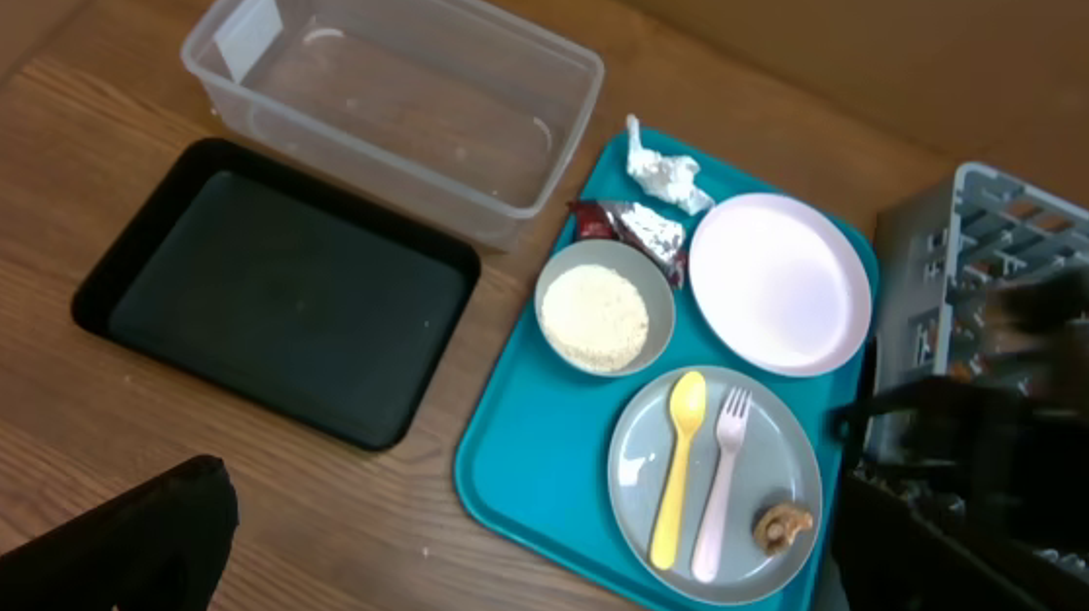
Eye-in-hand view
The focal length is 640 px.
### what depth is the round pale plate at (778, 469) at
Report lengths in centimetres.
The round pale plate at (778, 469) lies at roughly 54.3 centimetres from the camera.

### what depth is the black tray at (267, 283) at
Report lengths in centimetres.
The black tray at (267, 283) lies at roughly 53.3 centimetres from the camera.

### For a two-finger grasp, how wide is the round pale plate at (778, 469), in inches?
The round pale plate at (778, 469) has a width of 7.4 inches.

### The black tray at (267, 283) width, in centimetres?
The width of the black tray at (267, 283) is 18.9 centimetres.

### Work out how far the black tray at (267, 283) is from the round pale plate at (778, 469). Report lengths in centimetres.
As the crow flies, the black tray at (267, 283) to the round pale plate at (778, 469) is 46.4 centimetres.

